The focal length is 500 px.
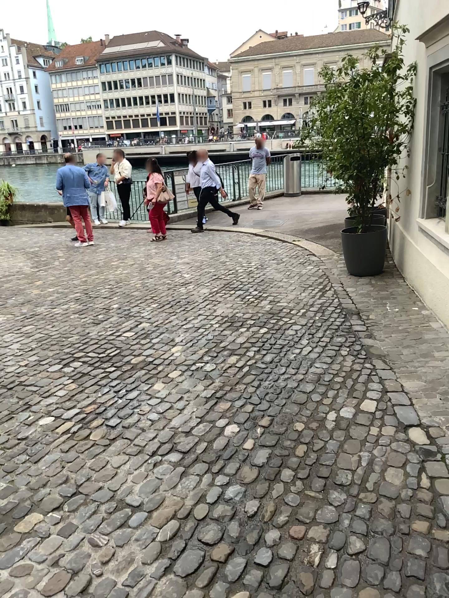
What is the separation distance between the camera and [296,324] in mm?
4500

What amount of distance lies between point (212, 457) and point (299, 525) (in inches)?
25.2

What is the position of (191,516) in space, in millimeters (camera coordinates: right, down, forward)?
(-141, 995, 2209)

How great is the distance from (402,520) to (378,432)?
27.4 inches

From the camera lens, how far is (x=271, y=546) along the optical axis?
6.64 feet

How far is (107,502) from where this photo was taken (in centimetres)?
232

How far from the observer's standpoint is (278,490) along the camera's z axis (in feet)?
7.71

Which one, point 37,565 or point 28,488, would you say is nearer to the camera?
point 37,565

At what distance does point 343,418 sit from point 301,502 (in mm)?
804

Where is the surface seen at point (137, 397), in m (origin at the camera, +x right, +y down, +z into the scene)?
(-0.57, 0.70, 3.31)

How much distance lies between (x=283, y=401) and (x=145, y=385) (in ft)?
3.19

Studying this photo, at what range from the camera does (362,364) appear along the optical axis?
366 centimetres

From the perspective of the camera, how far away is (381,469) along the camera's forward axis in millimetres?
2473

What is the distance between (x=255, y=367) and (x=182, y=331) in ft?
3.19

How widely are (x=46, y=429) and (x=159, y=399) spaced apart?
2.32 ft

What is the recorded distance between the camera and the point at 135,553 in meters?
2.02

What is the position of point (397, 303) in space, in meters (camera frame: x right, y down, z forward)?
(1.72, 0.11, 4.91)

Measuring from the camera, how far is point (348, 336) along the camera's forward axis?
4195 millimetres

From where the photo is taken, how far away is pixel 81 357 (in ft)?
13.1
